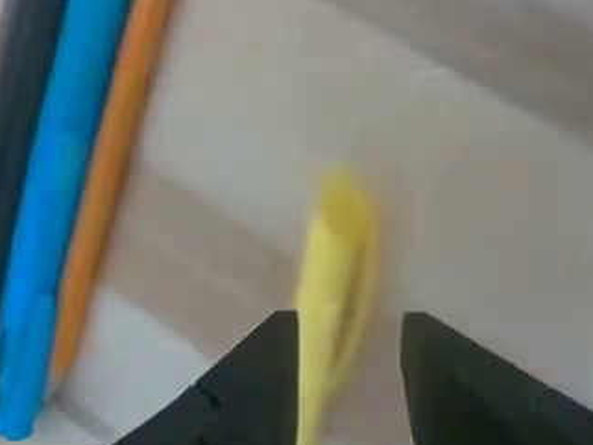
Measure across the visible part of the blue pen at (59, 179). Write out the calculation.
Real size ≈ 1.5 cm
Opposite edges: (27, 172), (84, 185)
Size in the image = sqrt((84 - 27)^2 + (185 - 172)^2) = 58 px
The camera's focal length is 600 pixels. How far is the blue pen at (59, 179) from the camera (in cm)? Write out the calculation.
Distance from the camera = focal length * real size / size in the image = 600 * 1.5 / 58 = 15.5 cm
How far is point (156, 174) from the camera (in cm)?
15.1
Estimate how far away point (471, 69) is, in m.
0.124
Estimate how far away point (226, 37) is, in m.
0.139
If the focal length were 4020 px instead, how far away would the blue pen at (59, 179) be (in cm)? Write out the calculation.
Distance from the camera = focal length * real size / size in the image = 4020 * 1.5 / 58 = 104.0 cm
